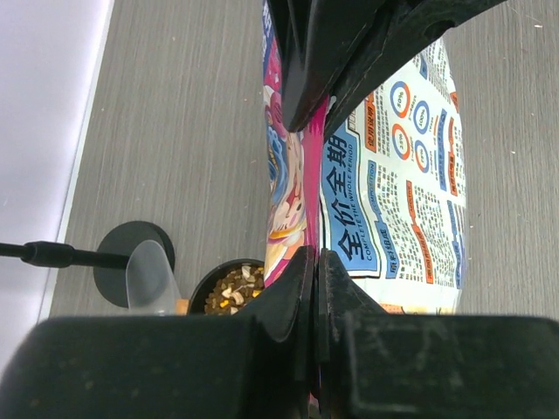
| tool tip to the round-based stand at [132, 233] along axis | 0.205 meters. |
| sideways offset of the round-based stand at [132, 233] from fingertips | 0.238 meters left. |
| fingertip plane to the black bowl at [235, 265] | 0.134 meters. |
